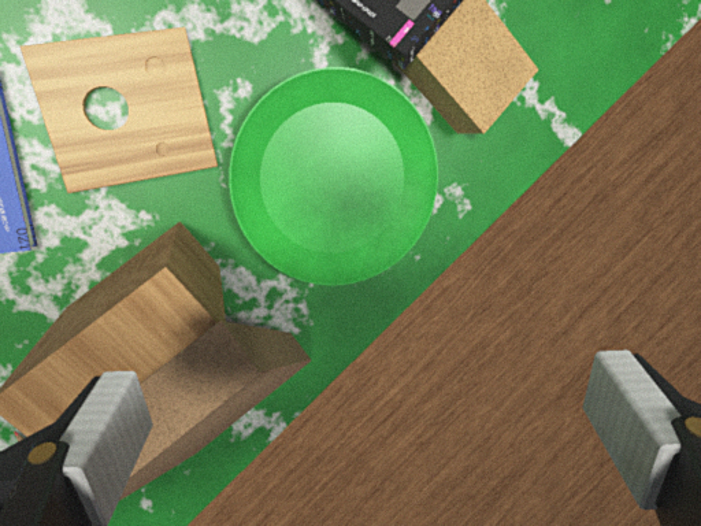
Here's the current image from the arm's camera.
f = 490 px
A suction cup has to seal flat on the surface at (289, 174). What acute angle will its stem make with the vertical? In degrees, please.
0
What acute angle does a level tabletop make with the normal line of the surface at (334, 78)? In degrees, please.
54
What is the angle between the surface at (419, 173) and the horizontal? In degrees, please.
32
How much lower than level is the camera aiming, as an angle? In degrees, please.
69
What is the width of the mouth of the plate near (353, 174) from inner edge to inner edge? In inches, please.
6
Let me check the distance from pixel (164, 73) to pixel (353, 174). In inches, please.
6
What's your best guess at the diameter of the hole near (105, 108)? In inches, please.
1
